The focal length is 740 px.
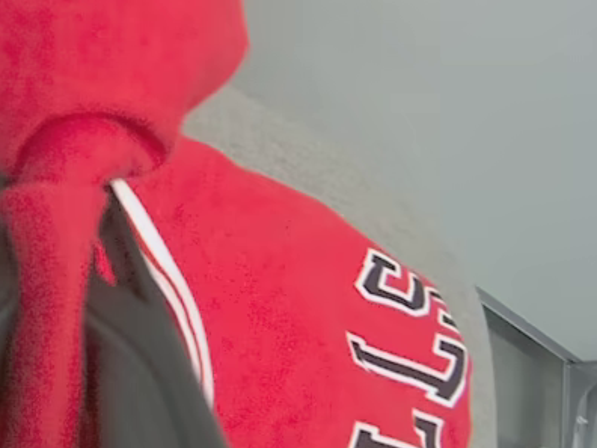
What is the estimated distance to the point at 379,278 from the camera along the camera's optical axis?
32.1cm

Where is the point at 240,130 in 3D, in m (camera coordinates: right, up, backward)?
(-0.025, 0.042, -0.338)

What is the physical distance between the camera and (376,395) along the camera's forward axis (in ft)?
0.97

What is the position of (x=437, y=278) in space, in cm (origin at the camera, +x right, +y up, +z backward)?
(6.3, -2.4, -39.9)

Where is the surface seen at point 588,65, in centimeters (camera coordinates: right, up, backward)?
(21.2, 12.4, -64.6)

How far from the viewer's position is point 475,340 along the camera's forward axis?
0.40 m

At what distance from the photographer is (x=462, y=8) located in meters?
0.60

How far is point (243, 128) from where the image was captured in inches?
13.32

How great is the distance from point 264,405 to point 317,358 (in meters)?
0.03

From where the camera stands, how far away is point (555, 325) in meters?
1.03

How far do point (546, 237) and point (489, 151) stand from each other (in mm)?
161

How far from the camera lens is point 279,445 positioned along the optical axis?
262 mm

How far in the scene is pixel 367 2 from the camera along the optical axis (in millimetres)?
600

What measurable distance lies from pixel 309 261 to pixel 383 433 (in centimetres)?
6.5

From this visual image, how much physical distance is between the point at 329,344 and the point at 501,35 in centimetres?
40.9

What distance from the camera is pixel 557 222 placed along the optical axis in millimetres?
846
